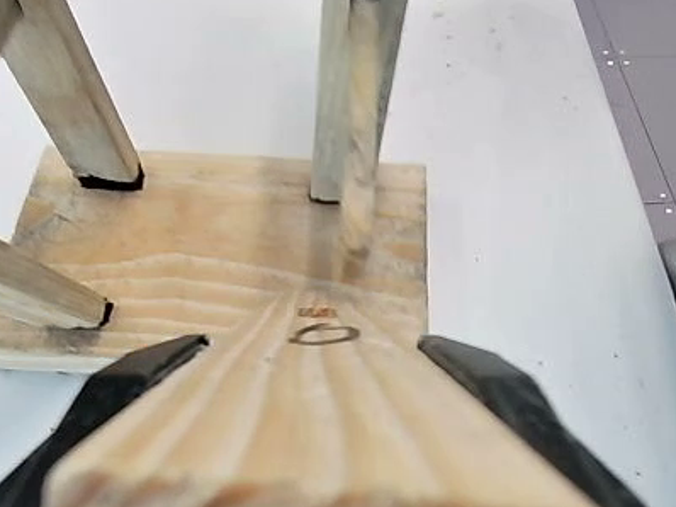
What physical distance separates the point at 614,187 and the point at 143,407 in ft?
1.148

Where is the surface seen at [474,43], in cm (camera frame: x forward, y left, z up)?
(40.1, -9.8, 15.1)

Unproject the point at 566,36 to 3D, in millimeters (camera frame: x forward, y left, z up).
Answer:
(411, -166, 158)

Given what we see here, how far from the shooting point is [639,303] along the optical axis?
0.306 meters

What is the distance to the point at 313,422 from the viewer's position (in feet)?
0.206

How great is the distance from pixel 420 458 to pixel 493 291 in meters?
0.255

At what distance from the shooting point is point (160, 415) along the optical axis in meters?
0.061

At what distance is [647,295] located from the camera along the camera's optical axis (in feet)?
1.013

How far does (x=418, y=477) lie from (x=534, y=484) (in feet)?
0.041

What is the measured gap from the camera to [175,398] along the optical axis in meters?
0.066

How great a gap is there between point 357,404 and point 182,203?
0.226 m

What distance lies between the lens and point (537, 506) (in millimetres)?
49

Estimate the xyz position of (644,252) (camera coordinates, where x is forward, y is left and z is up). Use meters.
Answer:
(0.323, -0.181, -0.001)

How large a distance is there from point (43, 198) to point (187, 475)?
0.893ft

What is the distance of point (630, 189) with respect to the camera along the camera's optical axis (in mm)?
346

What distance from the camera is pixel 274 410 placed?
6.5cm

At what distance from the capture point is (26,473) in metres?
0.056

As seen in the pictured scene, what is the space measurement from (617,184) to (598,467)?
327mm
